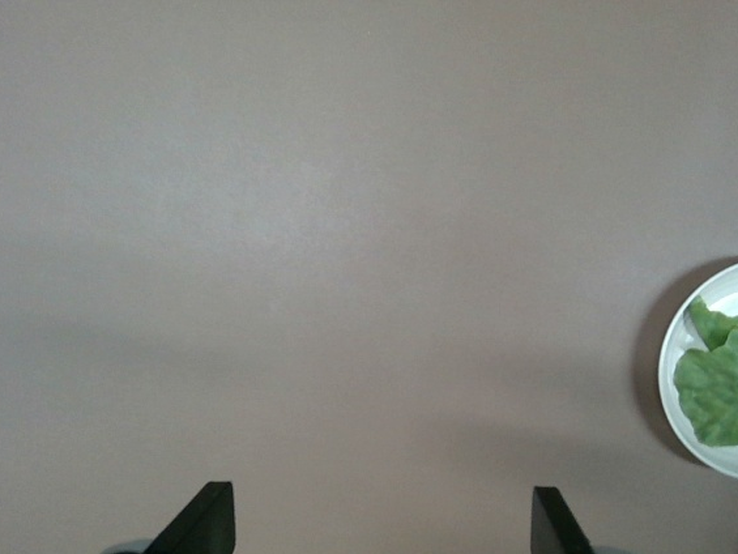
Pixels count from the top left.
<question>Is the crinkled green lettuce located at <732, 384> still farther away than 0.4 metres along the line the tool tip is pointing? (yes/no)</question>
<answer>No</answer>
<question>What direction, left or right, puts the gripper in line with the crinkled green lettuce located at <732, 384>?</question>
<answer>Right</answer>
